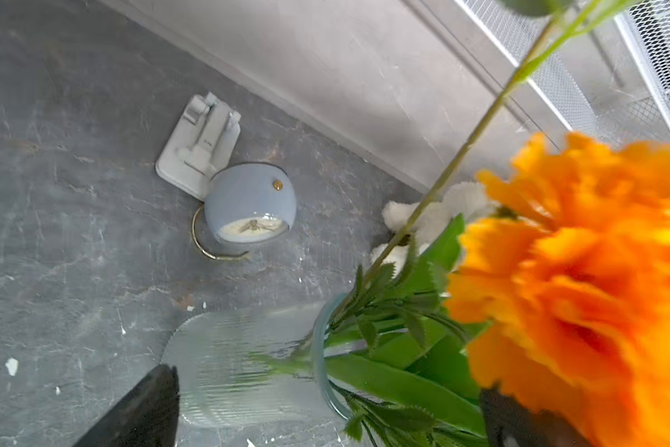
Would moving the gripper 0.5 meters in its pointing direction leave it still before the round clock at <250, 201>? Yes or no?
No
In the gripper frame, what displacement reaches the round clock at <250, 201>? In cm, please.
7.2 centimeters left; 8.6 centimeters down; 23.1 centimeters forward
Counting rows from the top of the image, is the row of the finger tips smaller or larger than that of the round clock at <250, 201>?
Larger
